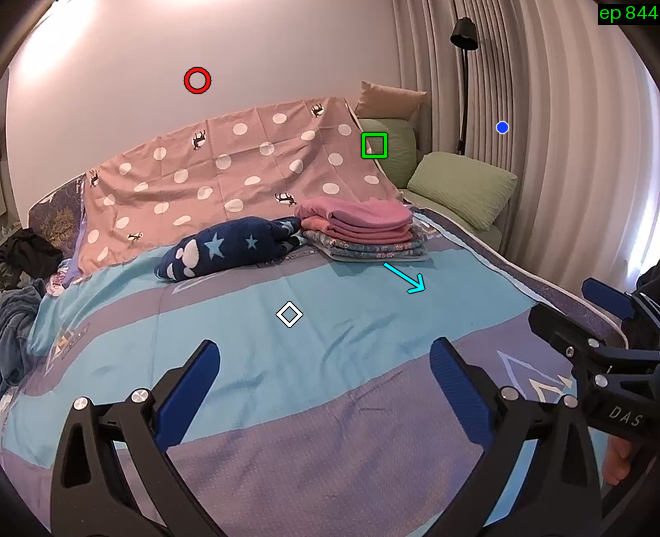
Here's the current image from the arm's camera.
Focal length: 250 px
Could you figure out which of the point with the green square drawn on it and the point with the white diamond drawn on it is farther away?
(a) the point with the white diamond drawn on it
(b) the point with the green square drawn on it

(b)

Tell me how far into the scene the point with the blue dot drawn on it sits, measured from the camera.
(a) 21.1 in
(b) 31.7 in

(b)

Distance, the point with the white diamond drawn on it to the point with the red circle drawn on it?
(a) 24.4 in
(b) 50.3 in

(b)

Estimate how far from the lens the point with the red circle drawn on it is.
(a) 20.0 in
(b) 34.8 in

(b)

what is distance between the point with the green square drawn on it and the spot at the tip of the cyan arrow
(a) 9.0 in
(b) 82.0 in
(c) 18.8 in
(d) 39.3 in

(d)

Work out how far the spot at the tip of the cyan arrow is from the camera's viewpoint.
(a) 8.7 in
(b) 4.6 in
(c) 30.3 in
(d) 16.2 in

(d)

